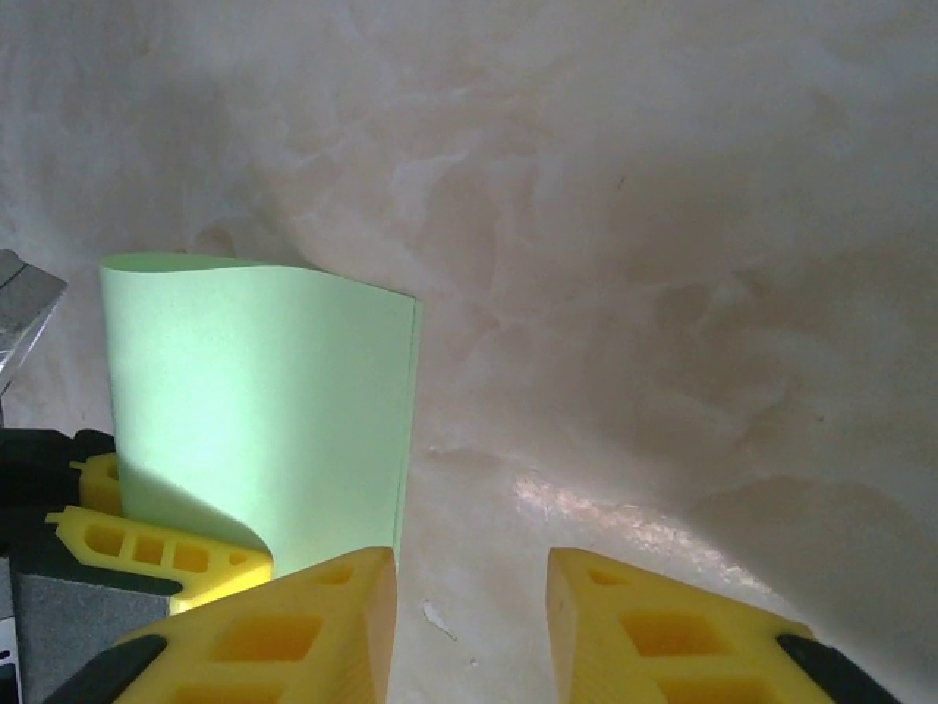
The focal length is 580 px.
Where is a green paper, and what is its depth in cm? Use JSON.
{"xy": [261, 377], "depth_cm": 14.8}
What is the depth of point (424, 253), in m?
0.129
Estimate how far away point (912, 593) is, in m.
0.083
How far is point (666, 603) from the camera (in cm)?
7.1
